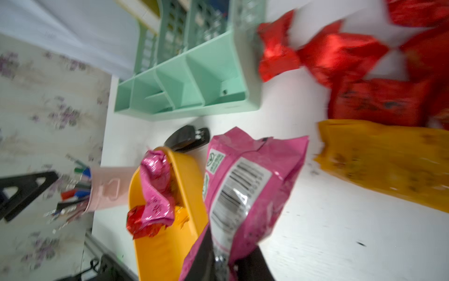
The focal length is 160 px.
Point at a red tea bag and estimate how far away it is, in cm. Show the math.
Position in the image: (387, 101)
Edges: (379, 123), (380, 79)
Size in the image = sqrt((380 - 379)^2 + (123 - 79)^2) = 44 px
True size ≈ 3.9 cm
Distance = focal length * true size / size in the image = 160 * 3.9 / 44 = 14.2 cm
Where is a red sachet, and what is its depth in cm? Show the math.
Position in the image: (335, 56)
Edges: (322, 29), (363, 76)
Size in the image = sqrt((363 - 322)^2 + (76 - 29)^2) = 62 px
True size ≈ 6.3 cm
Distance = focal length * true size / size in the image = 160 * 6.3 / 62 = 16.3 cm
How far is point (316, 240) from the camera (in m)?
0.180
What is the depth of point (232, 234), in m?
0.061
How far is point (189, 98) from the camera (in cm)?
31.9
